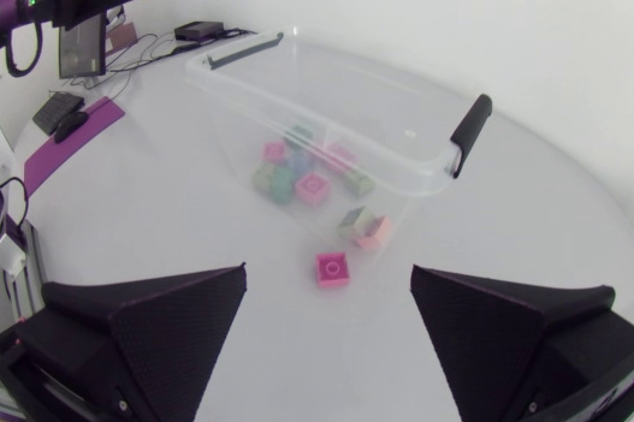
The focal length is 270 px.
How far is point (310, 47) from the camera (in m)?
0.33
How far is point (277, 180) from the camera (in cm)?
29.0
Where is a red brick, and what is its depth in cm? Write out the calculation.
Position in the image: (333, 271)
Edge pixels: (315, 270), (348, 270)
Apparent span = 348 - 315 = 33 px
Real span: about 3.3 cm
Depth = focal length * real span / apparent span = 270 * 3.3 / 33 = 27.0 cm
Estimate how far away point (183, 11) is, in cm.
99.9
